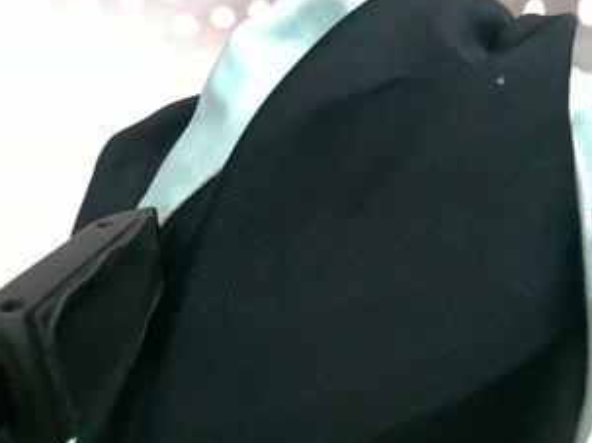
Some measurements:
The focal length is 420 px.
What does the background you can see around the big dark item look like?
It is mostly plain white, with pale round dots on a greyish-pink area along the top.
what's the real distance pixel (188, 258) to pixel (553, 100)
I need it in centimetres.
8.8
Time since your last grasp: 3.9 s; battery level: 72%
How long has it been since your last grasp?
3.9 s
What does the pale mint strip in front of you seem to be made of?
Smooth, shiny satin-like fabric
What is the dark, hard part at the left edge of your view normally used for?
Gripping and holding objects
